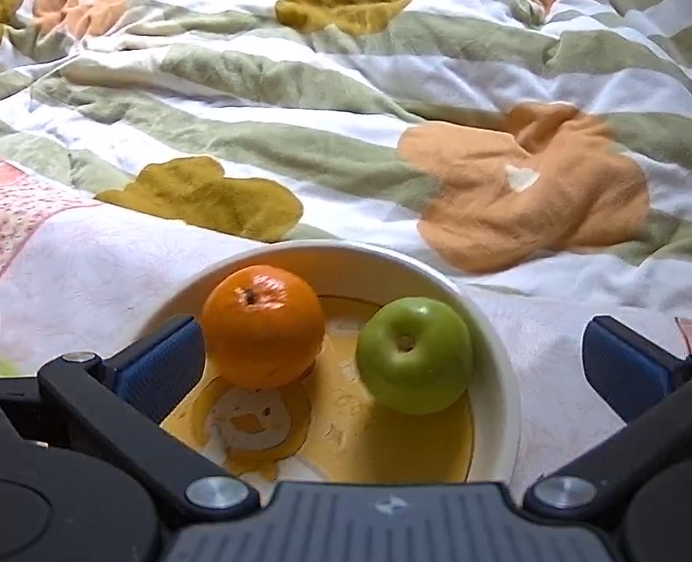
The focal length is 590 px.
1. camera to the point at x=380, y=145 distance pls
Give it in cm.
The depth is 65.4 centimetres.
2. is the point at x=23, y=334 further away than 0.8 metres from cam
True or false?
false
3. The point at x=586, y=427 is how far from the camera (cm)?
The depth is 26.5 centimetres.
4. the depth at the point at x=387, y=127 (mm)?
It's roughly 675 millimetres from the lens.
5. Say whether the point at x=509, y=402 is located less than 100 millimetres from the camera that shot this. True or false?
false
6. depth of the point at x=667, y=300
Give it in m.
Depth: 0.487 metres.
